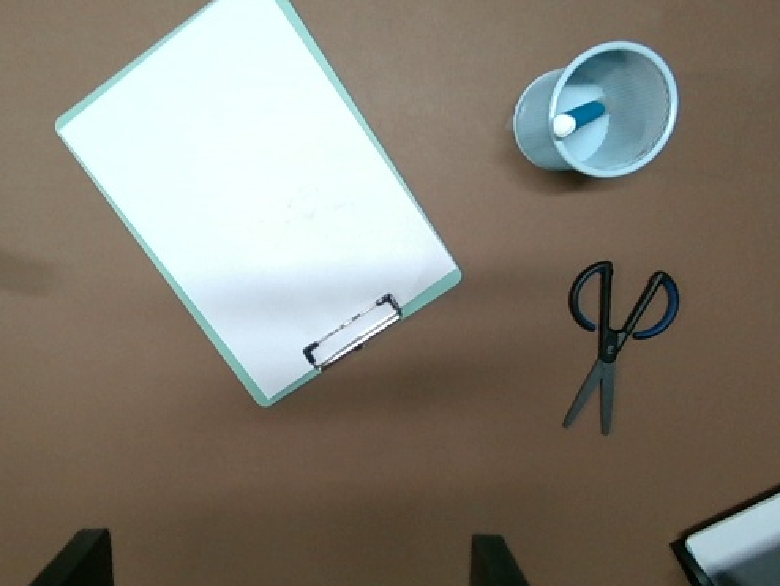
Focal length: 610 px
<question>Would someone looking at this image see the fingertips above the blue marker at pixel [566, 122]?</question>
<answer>No.</answer>
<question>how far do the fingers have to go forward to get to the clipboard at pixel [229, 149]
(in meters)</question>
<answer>About 0.381 m.</answer>
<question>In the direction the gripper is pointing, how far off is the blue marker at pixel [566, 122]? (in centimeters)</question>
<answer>About 26.1 cm.</answer>
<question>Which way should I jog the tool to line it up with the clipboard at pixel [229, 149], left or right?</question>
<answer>Left.</answer>
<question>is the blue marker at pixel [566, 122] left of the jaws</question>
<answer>No.</answer>
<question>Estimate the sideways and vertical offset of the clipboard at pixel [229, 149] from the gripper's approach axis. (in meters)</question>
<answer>0.077 m to the left / 0.168 m up.</answer>
